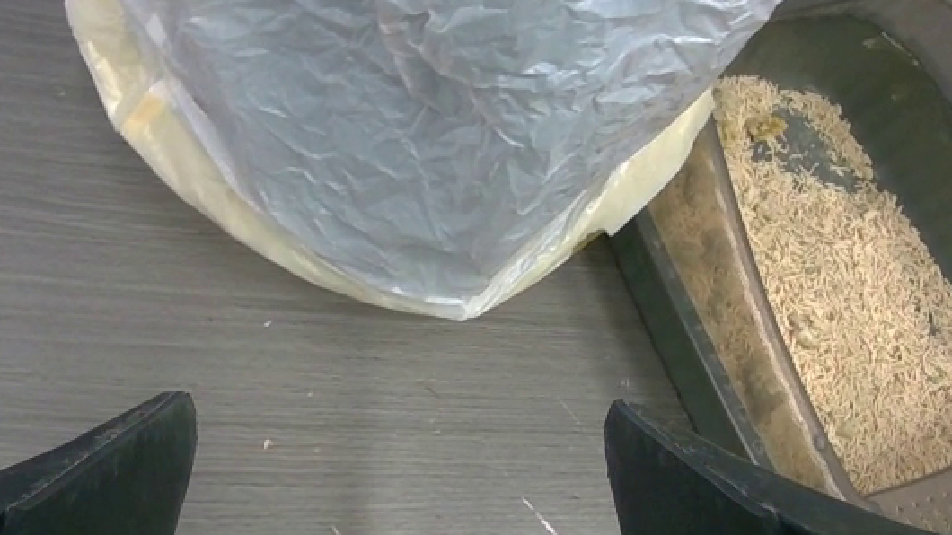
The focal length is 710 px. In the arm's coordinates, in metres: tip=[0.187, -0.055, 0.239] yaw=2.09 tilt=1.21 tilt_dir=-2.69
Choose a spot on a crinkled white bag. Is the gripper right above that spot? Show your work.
Crinkled white bag: at (414, 94)
Spot straight below the gripper: (310, 502)
Error right in the image ≈ 0.010 m
Error up in the image ≈ 0.106 m
Image right, in the arm's axes = (cos(yaw), sin(yaw)) = (cos(2.09), sin(2.09)) = (-0.496, 0.868)
Image up, in the arm's axes = (-sin(yaw), cos(yaw)) = (-0.868, -0.496)
Move = error right * image right + error up * image up = 0.010 * (-0.496, 0.868) + 0.106 * (-0.868, -0.496) = (-0.097, -0.044) m
Goal = tip + move = (0.187, -0.055) + (-0.097, -0.044) = (0.090, -0.099) m
Length of the move = sqrt((-0.097)^2 + (-0.044)^2) = 0.107 m
Lined up (within 0.02 m)? 0.107 >= 0.02, so no
